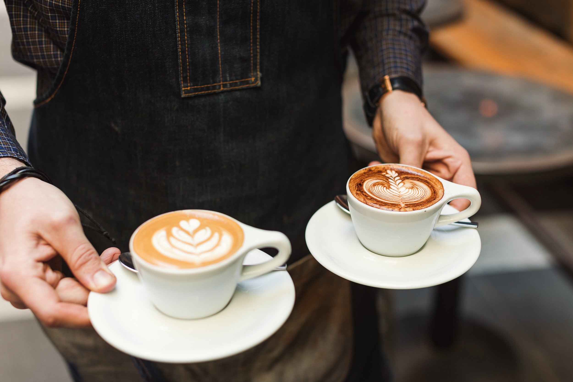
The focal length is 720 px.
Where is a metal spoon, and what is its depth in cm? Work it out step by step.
Location: (130, 265)
Endpoints: (119, 261), (285, 268)
Size in the image = sqrt((285 - 119)**2 + (268 - 261)**2) = 166 px
Actual size ~ 12.8 cm
Distance from the camera = focal length * actual size / size in the image = 720 * 12.8 / 166 = 55.5 cm
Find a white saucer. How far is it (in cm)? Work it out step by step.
Location: (191, 335)
Endpoints: (94, 327), (290, 310)
Size in the image = sqrt((290 - 94)**2 + (327 - 310)**2) = 197 px
Actual size ~ 14.2 cm
Distance from the camera = focal length * actual size / size in the image = 720 * 14.2 / 197 = 51.9 cm
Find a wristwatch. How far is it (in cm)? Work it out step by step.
Location: (388, 88)
Endpoints: (364, 104), (415, 82)
Size in the image = sqrt((415 - 364)**2 + (104 - 82)**2) = 56 px
Actual size ~ 5.7 cm
Distance from the camera = focal length * actual size / size in the image = 720 * 5.7 / 56 = 73.3 cm
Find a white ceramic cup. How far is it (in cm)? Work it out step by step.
Location: (208, 278)
Endpoints: (150, 297), (290, 247)
Size in the image = sqrt((290 - 150)**2 + (297 - 247)**2) = 149 px
Actual size ~ 10.7 cm
Distance from the camera = focal length * actual size / size in the image = 720 * 10.7 / 149 = 51.7 cm
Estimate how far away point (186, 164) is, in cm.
67.9
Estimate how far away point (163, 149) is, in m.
0.668
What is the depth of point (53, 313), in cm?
49.6
